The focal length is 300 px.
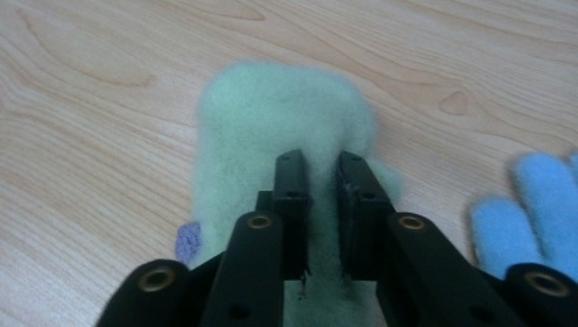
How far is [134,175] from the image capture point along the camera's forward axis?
0.403 ft

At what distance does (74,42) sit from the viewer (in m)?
0.15

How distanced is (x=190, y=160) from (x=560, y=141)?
0.16 m

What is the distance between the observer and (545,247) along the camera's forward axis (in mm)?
102

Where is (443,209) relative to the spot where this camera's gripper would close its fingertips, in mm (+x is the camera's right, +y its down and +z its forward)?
(52, 11, 3)

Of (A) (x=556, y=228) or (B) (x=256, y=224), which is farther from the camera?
(A) (x=556, y=228)

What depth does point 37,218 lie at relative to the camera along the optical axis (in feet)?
0.38

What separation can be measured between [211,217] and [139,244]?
0.04 meters

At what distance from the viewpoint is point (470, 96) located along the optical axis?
13.7 cm

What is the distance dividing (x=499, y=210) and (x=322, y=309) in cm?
7.9

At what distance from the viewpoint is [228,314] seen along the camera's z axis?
0.153 ft

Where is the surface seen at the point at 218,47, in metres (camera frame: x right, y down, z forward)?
(-0.036, -0.059, 0.151)

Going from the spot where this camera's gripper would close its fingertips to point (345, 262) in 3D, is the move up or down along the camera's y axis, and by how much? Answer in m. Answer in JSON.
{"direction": "down", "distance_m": 0.019}

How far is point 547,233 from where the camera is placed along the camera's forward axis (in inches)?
4.08

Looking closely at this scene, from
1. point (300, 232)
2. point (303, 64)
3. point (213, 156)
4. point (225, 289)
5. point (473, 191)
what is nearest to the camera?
point (225, 289)

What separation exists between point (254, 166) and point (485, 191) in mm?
94

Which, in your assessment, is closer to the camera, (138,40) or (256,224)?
(256,224)

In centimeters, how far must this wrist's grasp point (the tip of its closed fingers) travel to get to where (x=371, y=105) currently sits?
4.9

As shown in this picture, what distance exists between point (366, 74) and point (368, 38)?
0.02 meters

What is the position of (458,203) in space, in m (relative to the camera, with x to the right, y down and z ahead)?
(0.067, 0.016, 0.116)

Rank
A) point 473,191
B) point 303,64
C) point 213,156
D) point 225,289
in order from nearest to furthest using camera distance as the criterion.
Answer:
point 225,289
point 213,156
point 473,191
point 303,64

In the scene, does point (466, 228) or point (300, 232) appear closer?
point (300, 232)

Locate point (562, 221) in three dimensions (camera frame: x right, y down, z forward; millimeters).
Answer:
(98, 21, 105)

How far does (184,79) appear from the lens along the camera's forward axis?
143 millimetres

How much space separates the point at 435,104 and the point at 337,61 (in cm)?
5.0

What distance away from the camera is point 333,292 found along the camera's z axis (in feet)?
0.26

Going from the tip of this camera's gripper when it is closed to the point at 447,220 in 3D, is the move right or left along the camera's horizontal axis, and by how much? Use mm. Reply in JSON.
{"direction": "right", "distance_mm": 52}
